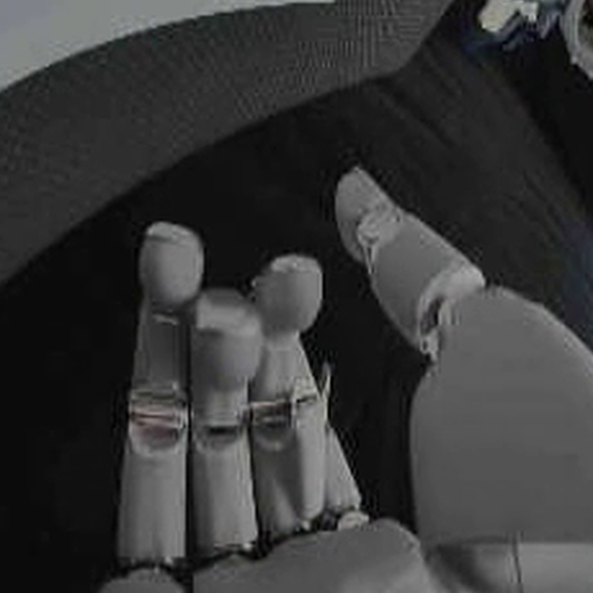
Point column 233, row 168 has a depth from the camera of 0.75 metres.
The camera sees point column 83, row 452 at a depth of 0.44 metres.
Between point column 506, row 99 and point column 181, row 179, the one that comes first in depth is point column 181, row 179.
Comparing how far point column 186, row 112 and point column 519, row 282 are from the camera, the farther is point column 519, row 282.
